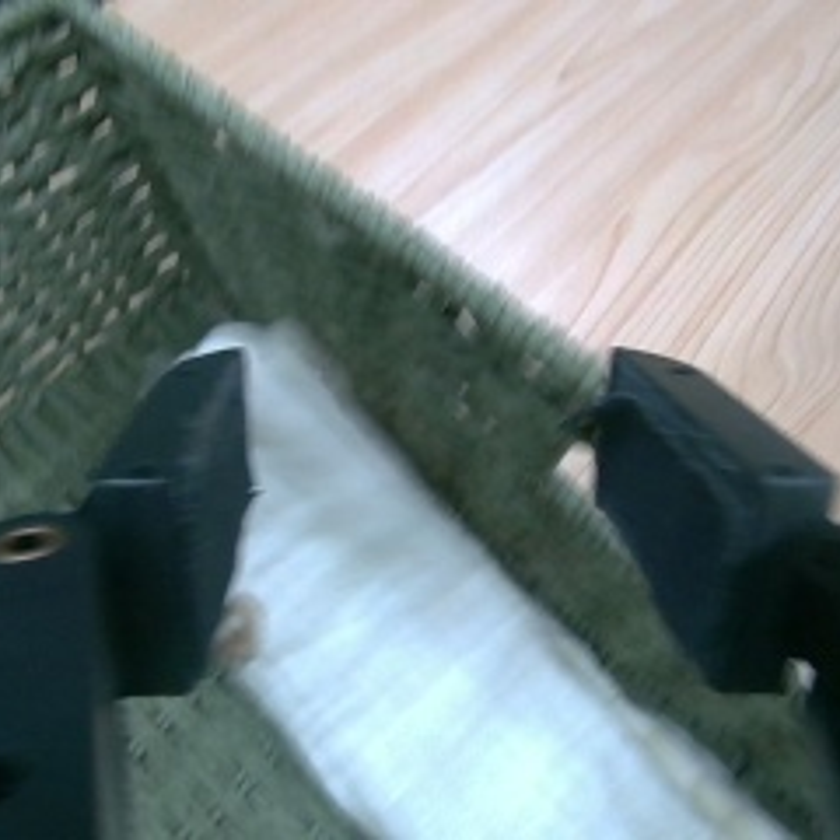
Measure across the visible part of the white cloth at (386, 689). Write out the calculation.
Physical size ≈ 7.3 cm
Opposite edges: (310, 764), (503, 576)
Size in the image = √((503 − 310)² + (764 − 576)²) = 269 px
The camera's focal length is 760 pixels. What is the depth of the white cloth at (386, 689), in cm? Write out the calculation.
Distance = focal length × physical size ÷ size in the image = 760 × 7.3 ÷ 269 = 20.6 cm
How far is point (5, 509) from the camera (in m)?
0.238
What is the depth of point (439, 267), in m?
0.133
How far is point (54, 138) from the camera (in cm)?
19.4
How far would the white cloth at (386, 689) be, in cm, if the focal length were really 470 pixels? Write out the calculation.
Distance = focal length × physical size ÷ size in the image = 470 × 7.3 ÷ 269 = 12.8 cm
